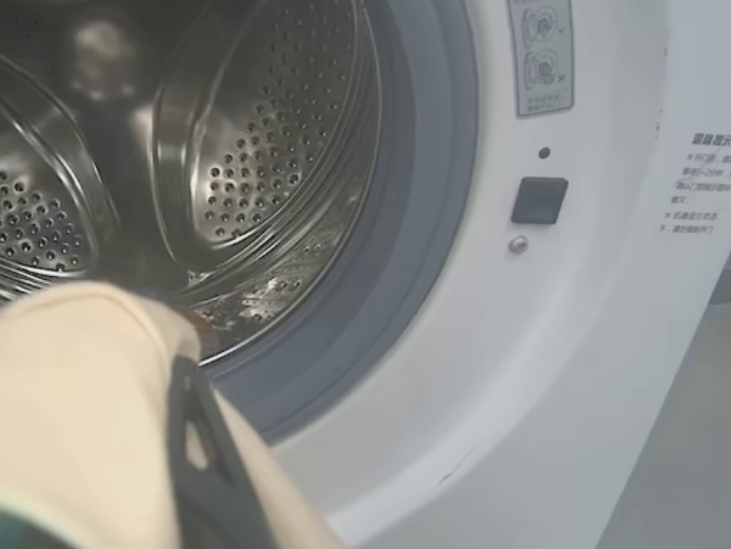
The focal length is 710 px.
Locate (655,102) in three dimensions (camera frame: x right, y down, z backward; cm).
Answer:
(11.5, -7.0, -32.1)

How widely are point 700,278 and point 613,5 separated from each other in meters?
0.14

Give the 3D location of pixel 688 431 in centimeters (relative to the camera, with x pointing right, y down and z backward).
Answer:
(39.3, 19.6, -101.3)

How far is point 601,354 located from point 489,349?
0.165ft

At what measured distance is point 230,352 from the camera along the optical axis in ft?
1.25

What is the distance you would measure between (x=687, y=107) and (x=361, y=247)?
0.14 m

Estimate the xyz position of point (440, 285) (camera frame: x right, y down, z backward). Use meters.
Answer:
(0.034, 0.005, -0.355)

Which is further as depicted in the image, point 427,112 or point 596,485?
point 596,485

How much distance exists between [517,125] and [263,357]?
6.49 inches

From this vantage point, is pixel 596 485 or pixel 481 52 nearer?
pixel 481 52

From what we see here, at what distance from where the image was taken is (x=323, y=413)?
0.37 meters

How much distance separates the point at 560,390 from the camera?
381 mm

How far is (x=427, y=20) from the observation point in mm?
285

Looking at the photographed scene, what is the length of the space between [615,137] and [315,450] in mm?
204

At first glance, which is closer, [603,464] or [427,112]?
[427,112]

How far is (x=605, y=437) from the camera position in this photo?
408mm

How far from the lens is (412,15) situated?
0.925 feet

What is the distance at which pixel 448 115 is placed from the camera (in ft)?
1.01

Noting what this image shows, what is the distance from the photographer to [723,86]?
0.32 m

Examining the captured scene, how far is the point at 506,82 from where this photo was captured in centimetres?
31.2

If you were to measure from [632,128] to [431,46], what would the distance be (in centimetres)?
9.6
